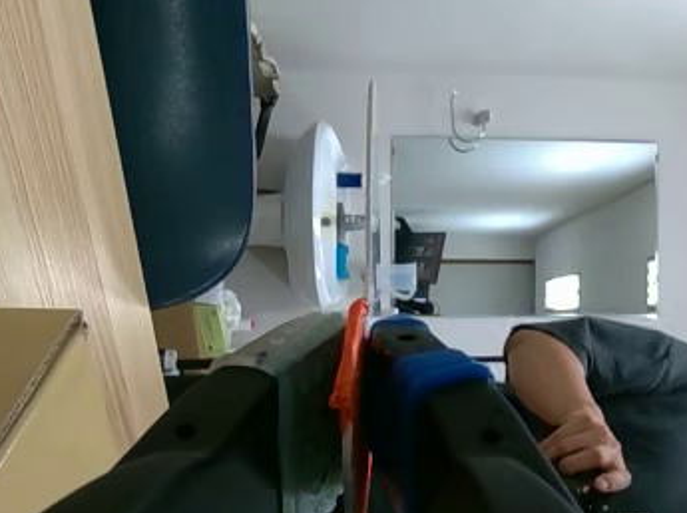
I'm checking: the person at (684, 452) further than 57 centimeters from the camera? yes
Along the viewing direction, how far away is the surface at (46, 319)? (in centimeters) 19.8
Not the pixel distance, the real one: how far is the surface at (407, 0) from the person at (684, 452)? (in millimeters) 1745
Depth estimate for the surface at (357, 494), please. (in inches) 4.6
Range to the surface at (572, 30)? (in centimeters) 251.6
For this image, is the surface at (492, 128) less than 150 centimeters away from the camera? no
